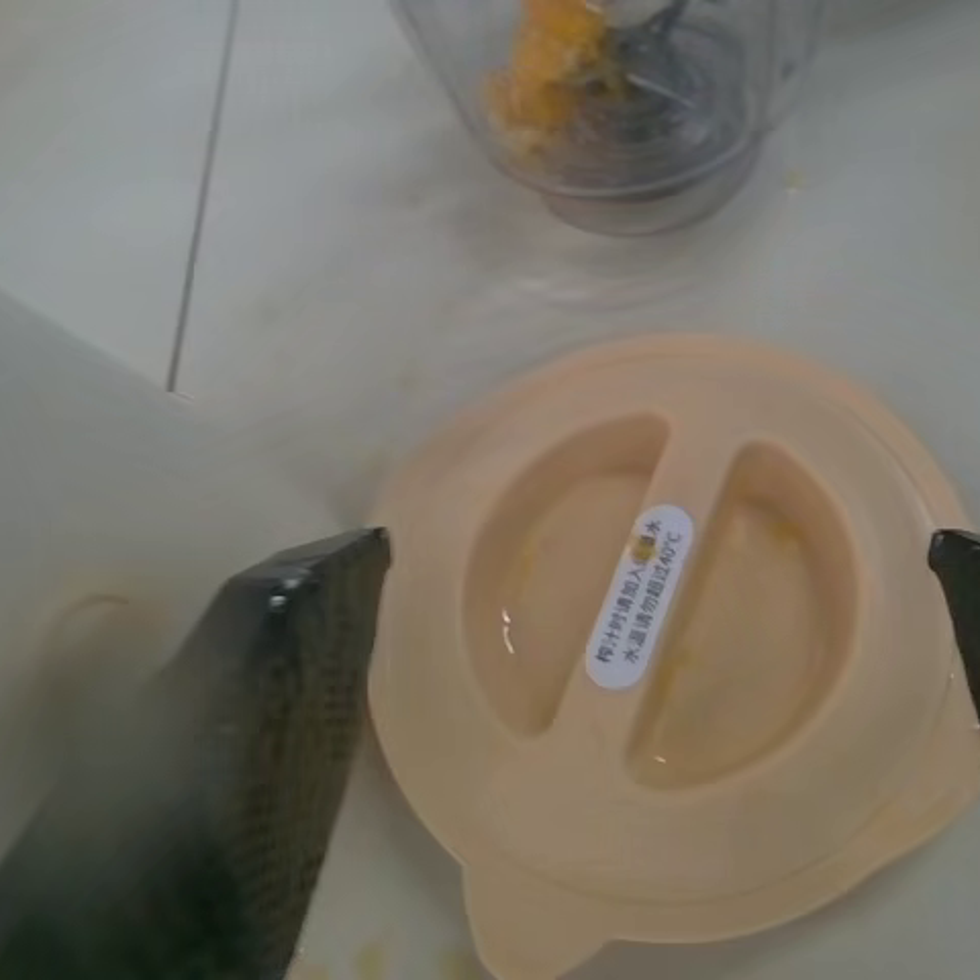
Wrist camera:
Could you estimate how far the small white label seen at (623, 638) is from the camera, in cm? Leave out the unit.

15.4

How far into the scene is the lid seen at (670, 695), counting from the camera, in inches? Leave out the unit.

6.2

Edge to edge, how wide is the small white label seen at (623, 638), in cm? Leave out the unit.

1.2

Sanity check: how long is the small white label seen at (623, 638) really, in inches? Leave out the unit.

1.5

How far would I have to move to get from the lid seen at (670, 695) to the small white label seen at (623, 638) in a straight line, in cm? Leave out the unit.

1.6

